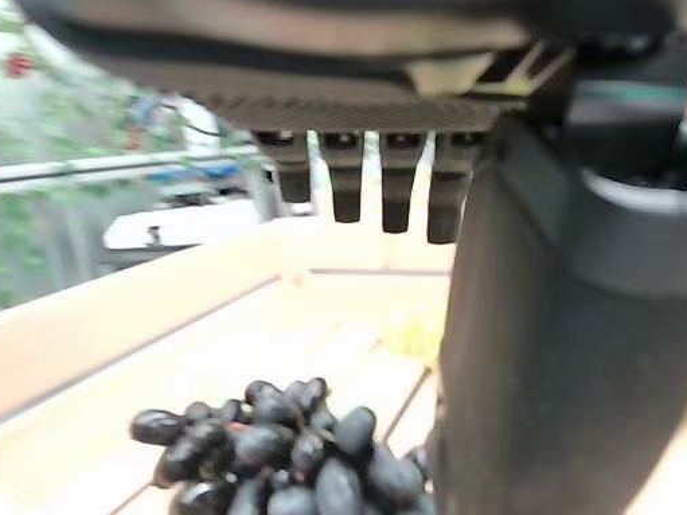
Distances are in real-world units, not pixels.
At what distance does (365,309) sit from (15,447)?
0.982 ft

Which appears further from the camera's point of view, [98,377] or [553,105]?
[98,377]

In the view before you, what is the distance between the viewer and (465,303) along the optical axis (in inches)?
2.95

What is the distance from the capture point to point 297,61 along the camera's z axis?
0.055 metres

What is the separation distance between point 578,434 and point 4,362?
327 mm

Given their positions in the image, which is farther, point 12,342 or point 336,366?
point 336,366

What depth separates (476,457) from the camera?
82 millimetres

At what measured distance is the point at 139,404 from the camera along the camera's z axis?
333 mm

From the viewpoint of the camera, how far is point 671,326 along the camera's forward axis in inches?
2.40

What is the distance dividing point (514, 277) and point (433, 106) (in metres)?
0.030

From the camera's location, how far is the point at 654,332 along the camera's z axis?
0.200ft

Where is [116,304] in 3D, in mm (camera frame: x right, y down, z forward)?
(-179, 37, 331)

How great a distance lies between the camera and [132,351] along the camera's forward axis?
335 millimetres

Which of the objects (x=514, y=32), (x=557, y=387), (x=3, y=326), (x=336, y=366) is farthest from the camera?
(x=336, y=366)

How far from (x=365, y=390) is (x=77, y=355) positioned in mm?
214

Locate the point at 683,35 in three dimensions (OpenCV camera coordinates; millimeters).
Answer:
(43, -28, 48)

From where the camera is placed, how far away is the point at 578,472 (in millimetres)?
75

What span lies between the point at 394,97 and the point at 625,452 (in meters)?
0.077

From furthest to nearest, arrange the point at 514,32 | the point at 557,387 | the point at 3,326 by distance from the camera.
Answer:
the point at 3,326
the point at 557,387
the point at 514,32

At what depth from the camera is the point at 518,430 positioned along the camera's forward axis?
0.253 ft

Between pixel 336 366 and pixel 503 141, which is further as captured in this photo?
pixel 336 366

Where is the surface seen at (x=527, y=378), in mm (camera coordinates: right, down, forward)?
(34, 22, 72)
